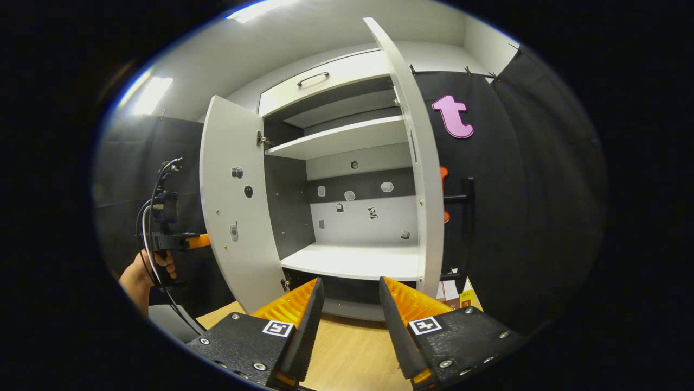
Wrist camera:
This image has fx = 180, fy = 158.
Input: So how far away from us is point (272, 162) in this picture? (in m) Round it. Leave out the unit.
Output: 0.56
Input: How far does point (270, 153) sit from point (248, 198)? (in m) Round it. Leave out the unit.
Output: 0.20
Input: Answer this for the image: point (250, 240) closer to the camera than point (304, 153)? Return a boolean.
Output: True
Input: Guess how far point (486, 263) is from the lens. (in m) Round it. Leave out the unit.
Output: 0.58
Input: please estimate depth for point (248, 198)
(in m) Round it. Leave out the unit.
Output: 0.44
